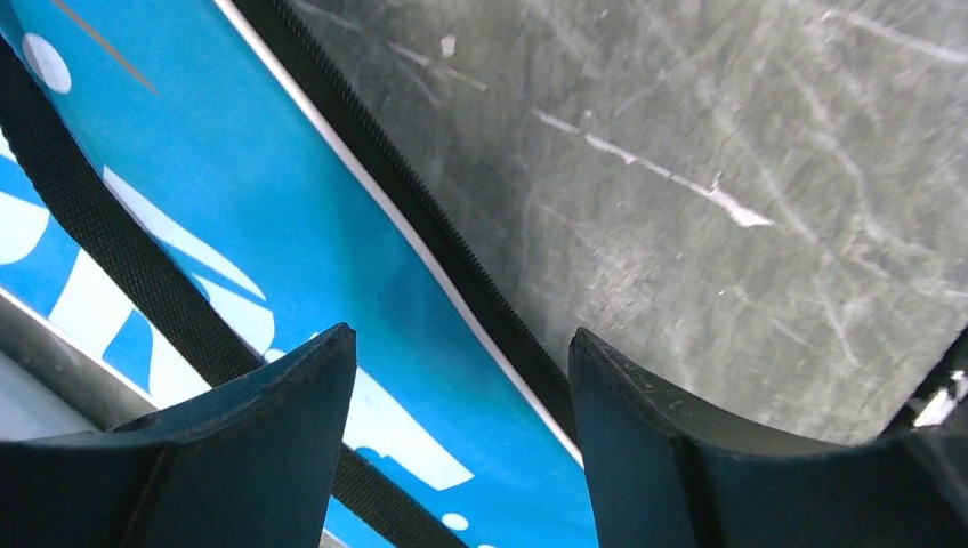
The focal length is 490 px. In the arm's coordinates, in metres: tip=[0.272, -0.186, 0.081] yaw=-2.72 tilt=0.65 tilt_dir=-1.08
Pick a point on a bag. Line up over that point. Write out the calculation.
Bag: at (236, 196)
Spot straight below the gripper: (474, 293)
Gap right in the image ≈ -0.086 m
Gap up in the image ≈ 0.038 m
Image right, in the arm's axes = (cos(yaw), sin(yaw)) = (cos(-2.72), sin(-2.72)) = (-0.912, -0.409)
Image up, in the arm's axes = (-sin(yaw), cos(yaw)) = (0.409, -0.912)
Move = gap right × image right + gap up × image up = -0.086 × (-0.912, -0.409) + 0.038 × (0.409, -0.912) = (0.094, 0.001) m
New position = tip + move = (0.272, -0.186) + (0.094, 0.001) = (0.366, -0.185) m
Distance to move = √(0.094² + 0.001²) = 0.094 m
Lined up before moving (within 0.02 m)? 0.094 ≥ 0.02, so no
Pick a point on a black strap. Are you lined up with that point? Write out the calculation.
Black strap: at (95, 219)
Spot straight below the gripper: (474, 293)
Gap right in the image ≈ -0.146 m
Gap up in the image ≈ 0.028 m
Image right, in the arm's axes = (cos(yaw), sin(yaw)) = (cos(-2.72), sin(-2.72)) = (-0.912, -0.409)
Image up, in the arm's axes = (-sin(yaw), cos(yaw)) = (0.409, -0.912)
Move = gap right × image right + gap up × image up = -0.146 × (-0.912, -0.409) + 0.028 × (0.409, -0.912) = (0.145, 0.034) m
New position = tip + move = (0.272, -0.186) + (0.145, 0.034) = (0.417, -0.152) m
Distance to move = √(0.145² + 0.034²) = 0.149 m
Lined up (within 0.02 m)? 0.149 ≥ 0.02, so no
